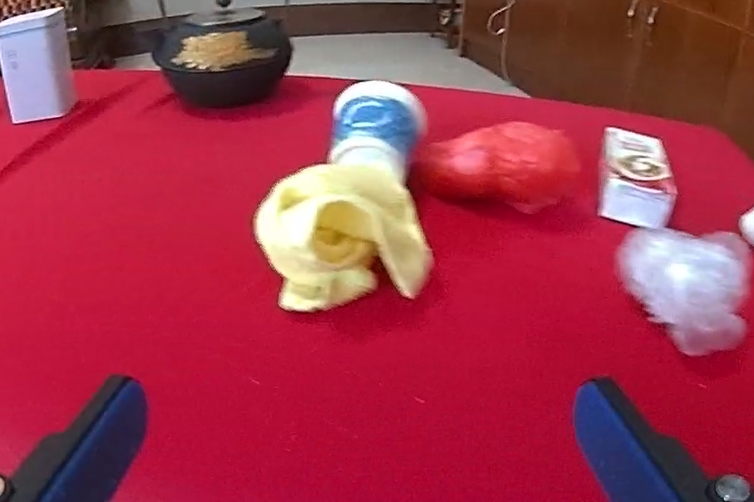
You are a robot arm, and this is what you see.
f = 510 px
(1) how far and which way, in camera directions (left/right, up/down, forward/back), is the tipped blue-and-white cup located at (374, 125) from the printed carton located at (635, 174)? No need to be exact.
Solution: left 8 inches, up 1 inch and forward 0 inches
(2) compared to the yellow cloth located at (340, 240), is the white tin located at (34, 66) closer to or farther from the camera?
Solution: farther
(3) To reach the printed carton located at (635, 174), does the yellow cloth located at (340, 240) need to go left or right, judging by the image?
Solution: right
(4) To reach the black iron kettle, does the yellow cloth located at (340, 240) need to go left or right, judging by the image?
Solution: left
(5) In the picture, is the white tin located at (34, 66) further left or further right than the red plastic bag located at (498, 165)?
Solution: left
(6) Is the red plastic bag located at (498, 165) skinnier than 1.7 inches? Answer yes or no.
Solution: no
